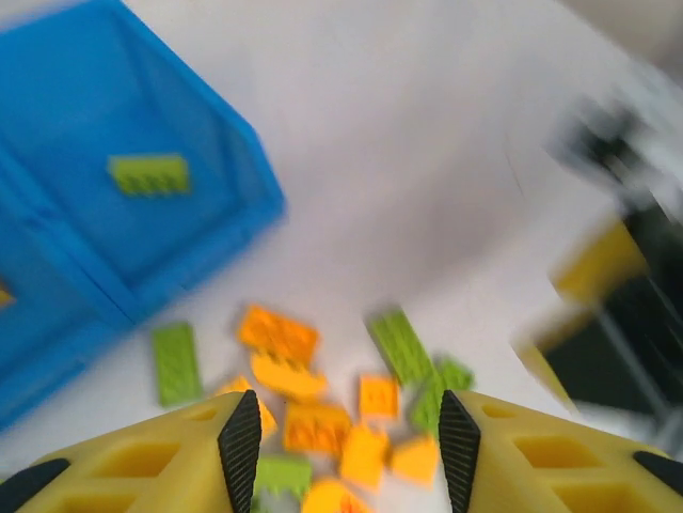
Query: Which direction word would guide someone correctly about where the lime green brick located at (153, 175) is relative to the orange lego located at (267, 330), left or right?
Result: left
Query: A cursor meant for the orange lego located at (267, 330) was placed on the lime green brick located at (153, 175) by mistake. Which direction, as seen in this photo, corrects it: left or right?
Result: right
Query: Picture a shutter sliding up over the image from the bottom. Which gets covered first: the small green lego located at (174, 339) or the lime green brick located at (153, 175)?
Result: the small green lego
